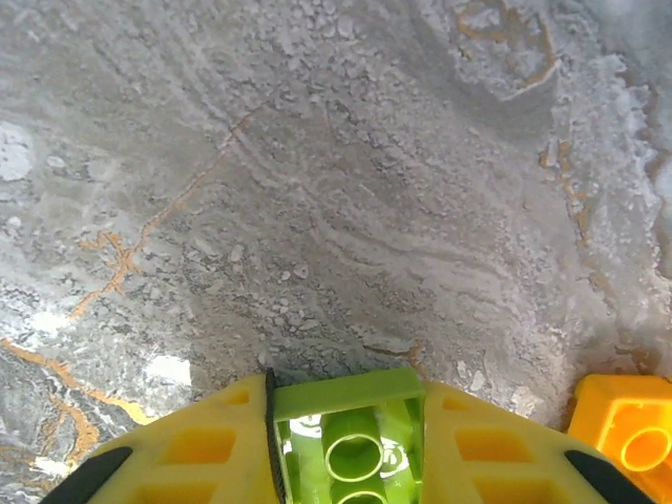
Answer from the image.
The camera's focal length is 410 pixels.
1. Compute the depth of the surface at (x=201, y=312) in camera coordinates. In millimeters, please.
87 millimeters
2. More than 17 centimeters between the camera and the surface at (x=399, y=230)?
No
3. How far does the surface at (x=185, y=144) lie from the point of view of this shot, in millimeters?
76 millimeters
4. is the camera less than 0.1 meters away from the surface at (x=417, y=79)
Yes
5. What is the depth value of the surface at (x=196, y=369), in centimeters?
9.1 centimeters
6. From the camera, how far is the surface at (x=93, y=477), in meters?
0.055 meters
